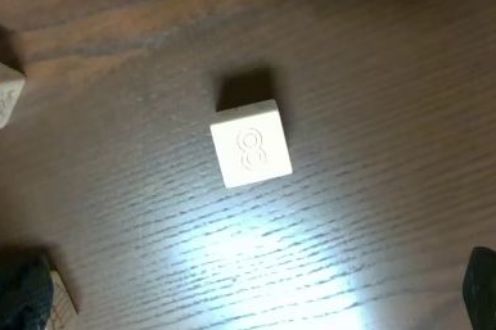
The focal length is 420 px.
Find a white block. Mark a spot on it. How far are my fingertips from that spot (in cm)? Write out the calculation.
Where the fingertips would meet: pixel (248, 286), depth ≈ 9.5 cm
White block: pixel (246, 129), depth ≈ 17.8 cm
Forward = object depth - fingertip depth = 17.8 - 9.5 = 8.3 cm
Right of the fingertips ≈ -0.1 cm
Down from the fingertips ≈ -3.7 cm
Straight-line distance = √(forward² + right² + down²) = √(8.3² + (-0.1)² + (-3.7)²) = 9.1 cm
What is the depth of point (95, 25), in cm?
20.0
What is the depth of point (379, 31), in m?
0.199
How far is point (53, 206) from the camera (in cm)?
21.8
